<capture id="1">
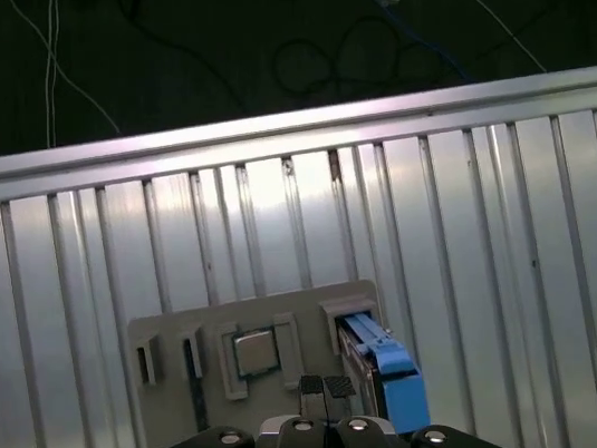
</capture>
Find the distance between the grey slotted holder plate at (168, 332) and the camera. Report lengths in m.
0.360
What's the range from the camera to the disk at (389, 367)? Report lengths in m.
0.212
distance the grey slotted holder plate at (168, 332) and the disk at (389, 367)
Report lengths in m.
0.211
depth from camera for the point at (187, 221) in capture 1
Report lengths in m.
0.374
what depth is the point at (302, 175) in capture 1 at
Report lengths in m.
0.380
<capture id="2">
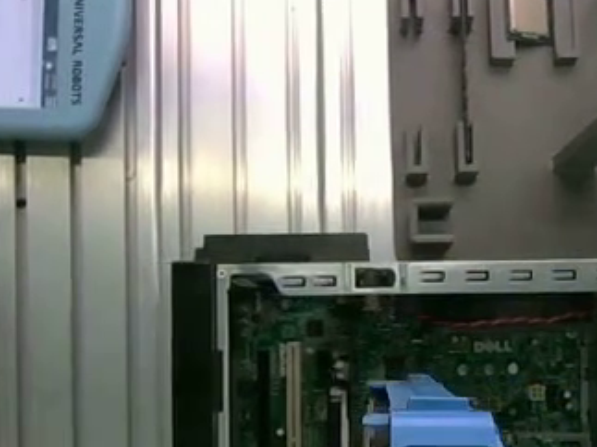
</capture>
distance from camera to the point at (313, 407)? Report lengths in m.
0.501
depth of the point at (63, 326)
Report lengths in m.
0.548
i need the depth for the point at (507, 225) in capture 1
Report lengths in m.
0.389
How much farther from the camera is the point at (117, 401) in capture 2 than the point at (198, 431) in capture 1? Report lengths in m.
0.189
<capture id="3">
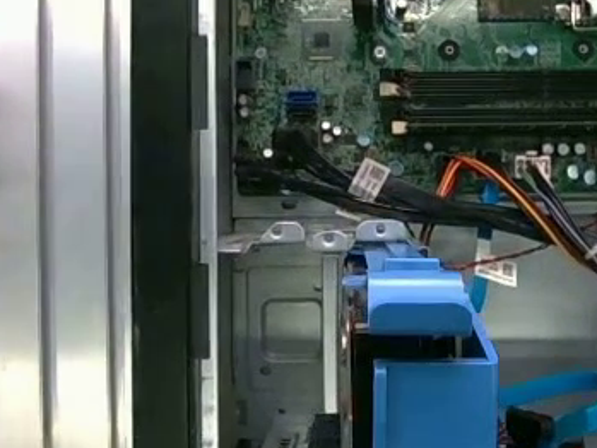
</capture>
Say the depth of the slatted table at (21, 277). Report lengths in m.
0.416
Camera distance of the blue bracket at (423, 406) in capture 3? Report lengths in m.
0.114
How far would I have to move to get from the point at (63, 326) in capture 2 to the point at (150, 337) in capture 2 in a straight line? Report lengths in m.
0.064
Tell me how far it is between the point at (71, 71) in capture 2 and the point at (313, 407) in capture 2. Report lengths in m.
0.284
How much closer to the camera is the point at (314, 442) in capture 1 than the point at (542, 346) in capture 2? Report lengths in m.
0.396
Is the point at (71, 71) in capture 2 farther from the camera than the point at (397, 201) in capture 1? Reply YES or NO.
YES.
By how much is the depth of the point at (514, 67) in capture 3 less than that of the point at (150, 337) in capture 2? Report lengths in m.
0.177
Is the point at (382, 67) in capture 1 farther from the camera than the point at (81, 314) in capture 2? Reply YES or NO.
YES.
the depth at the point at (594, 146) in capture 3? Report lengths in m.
0.357
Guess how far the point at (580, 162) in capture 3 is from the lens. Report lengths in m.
0.362
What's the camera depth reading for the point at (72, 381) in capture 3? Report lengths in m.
0.415
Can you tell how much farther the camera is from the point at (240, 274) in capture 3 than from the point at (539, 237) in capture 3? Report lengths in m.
0.078
